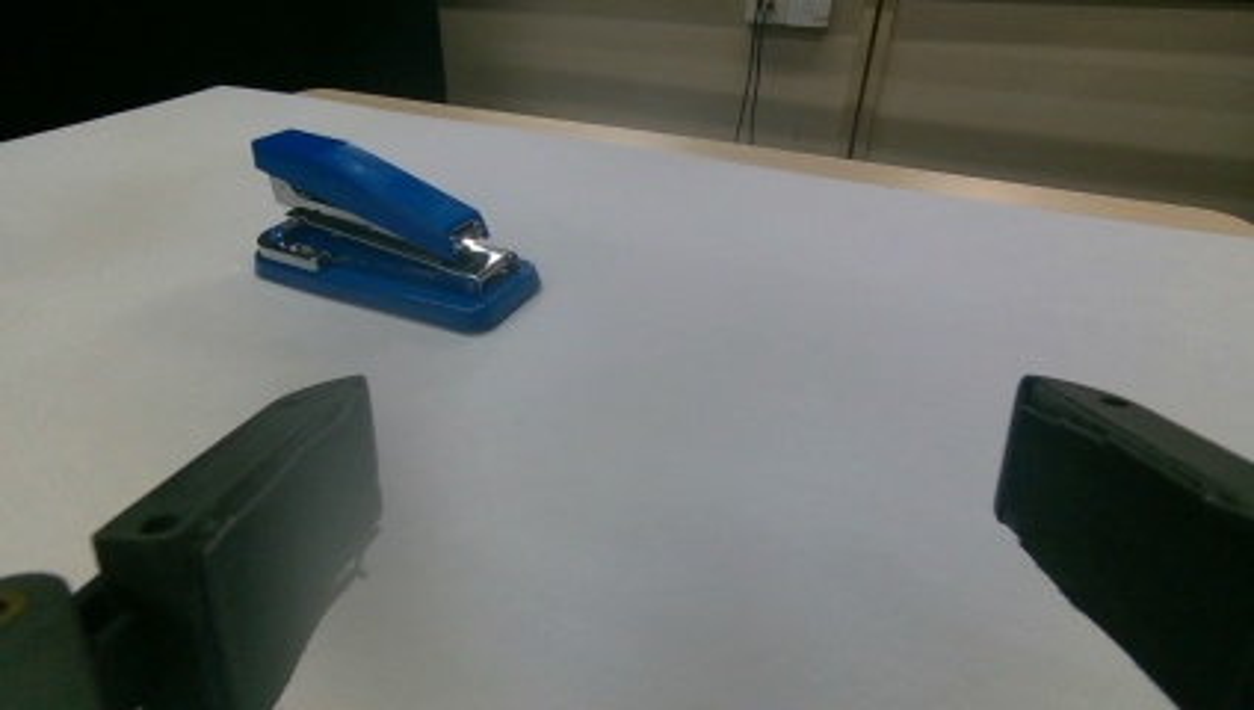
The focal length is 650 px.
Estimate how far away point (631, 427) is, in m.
0.21
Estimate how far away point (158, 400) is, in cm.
22.5
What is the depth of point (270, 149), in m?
0.27
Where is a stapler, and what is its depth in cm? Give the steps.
Pixel: (377, 244)
Edges: (372, 305), (406, 173)
Apparent size = sqrt((406 - 372)^2 + (305 - 173)^2) = 136 px
Physical size ≈ 5.7 cm
Distance = focal length * physical size / apparent size = 650 * 5.7 / 136 = 27.2 cm
